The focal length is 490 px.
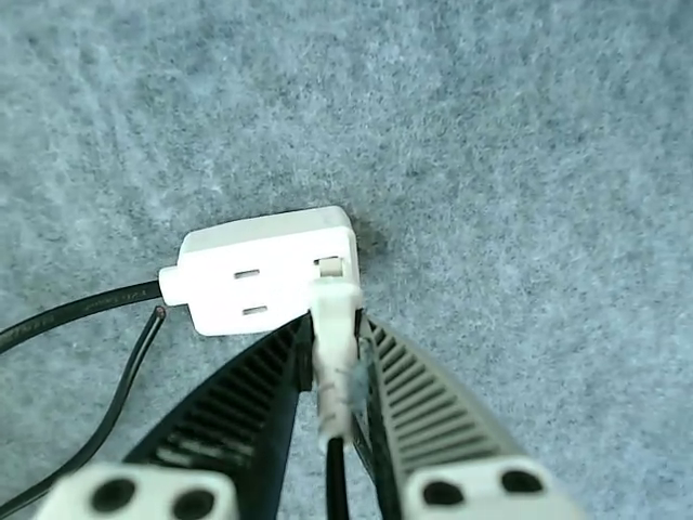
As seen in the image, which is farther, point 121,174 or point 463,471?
point 121,174

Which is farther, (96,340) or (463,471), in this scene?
(96,340)

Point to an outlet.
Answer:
[255, 272]

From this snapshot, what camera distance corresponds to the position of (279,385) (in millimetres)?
107

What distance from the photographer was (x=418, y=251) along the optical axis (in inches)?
6.39

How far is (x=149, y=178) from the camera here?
14.7cm

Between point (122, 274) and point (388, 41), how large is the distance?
0.354ft

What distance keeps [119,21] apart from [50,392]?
128 millimetres

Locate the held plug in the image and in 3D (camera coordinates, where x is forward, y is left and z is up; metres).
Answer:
(337, 359), at (0.128, 0.003, -0.025)

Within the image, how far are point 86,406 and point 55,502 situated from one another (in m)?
0.12

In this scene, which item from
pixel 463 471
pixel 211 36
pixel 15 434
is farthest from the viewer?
pixel 15 434

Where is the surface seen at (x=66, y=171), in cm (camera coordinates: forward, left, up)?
(14.4, 8.3, 2.7)

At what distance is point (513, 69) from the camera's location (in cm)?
14.0

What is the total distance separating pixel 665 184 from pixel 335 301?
0.11 meters

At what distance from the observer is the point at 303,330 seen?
0.13 m

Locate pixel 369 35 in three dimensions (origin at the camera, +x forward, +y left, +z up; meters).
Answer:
(0.134, -0.006, 0.062)

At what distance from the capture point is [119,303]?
0.16 m

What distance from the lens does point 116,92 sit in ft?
0.45

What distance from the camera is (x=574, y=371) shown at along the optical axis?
0.614 feet
